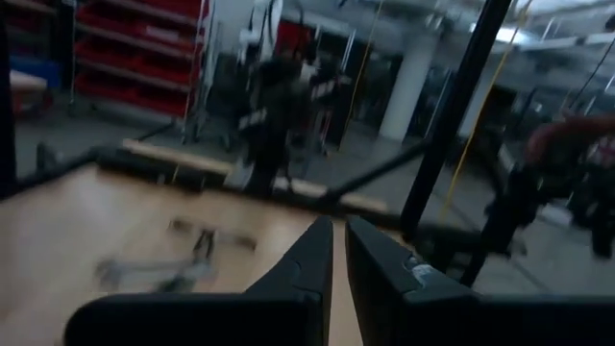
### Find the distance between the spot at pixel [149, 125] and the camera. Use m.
3.58

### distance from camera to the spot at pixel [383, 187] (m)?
3.26

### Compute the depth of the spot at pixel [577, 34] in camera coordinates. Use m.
3.89

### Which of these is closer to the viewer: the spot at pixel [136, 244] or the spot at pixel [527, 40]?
spot at pixel [136, 244]

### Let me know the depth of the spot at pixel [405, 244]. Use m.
0.71

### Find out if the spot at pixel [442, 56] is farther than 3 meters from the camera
yes

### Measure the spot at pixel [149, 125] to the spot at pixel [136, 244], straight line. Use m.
3.57

